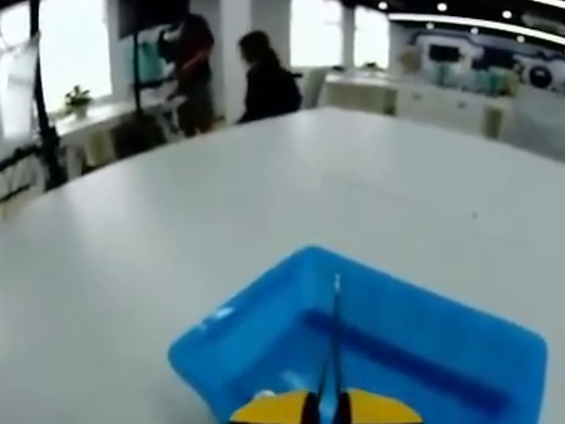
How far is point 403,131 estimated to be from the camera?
0.778m

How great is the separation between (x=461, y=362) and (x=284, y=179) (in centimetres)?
37.2

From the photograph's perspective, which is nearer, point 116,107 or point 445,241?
point 445,241

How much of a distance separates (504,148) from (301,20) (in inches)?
192.40

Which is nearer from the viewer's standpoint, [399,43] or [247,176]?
[247,176]

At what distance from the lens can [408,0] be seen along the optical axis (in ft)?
14.607

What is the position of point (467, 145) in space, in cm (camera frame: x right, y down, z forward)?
(45.8, -17.8, 68.2)

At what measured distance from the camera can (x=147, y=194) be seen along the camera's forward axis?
471 millimetres

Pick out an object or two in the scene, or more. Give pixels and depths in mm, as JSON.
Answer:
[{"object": "blue rectangular plastic container", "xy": [439, 365], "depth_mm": 164}]

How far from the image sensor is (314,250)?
20.9 cm

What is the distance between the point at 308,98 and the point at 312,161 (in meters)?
1.430

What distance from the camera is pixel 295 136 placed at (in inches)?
29.02

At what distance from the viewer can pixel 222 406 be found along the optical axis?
126mm

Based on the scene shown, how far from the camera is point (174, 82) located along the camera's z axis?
2.153 metres

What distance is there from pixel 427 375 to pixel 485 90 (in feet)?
17.105

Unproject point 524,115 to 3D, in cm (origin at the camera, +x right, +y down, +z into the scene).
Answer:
(106.5, -46.9, 106.6)

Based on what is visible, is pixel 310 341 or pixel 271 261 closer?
pixel 310 341

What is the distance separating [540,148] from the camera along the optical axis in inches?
41.22
